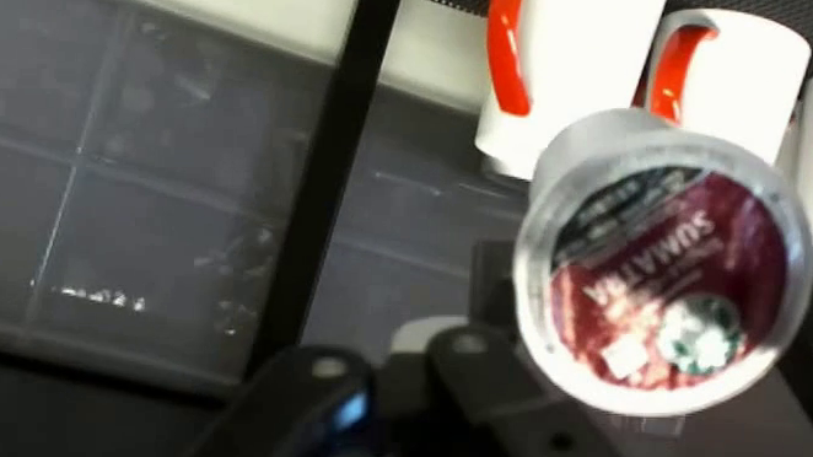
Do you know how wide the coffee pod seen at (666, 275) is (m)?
0.048
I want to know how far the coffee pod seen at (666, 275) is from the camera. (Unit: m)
0.143
